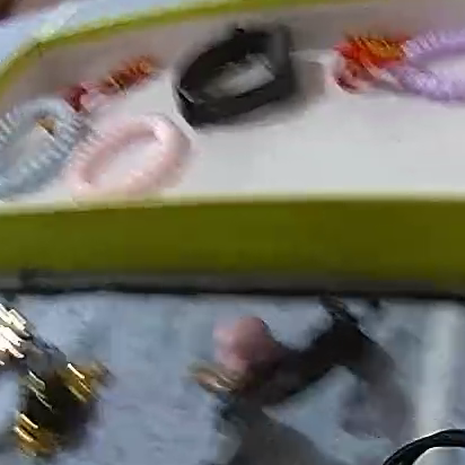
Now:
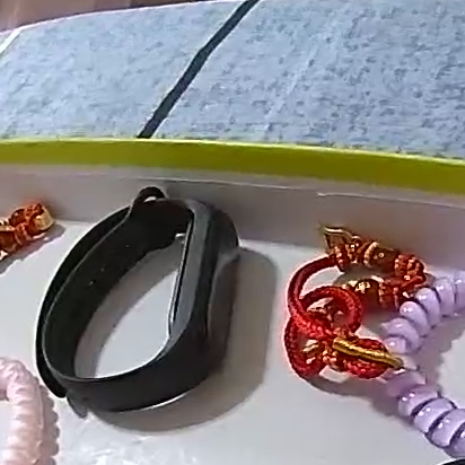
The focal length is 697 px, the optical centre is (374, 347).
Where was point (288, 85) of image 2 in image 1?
out of view
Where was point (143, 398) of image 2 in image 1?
[252, 107]
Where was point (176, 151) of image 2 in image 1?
[255, 0]
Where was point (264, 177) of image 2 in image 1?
[312, 6]
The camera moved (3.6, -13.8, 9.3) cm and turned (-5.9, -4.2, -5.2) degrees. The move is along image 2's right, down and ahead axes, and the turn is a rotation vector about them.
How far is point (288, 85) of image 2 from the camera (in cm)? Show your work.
Match in image 1: out of view, so can't triangulate
Depth: about 23.5 cm
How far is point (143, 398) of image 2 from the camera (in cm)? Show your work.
Match in image 1: (252, 107)
Lens distortion: too large to triangulate
Depth: about 16.2 cm
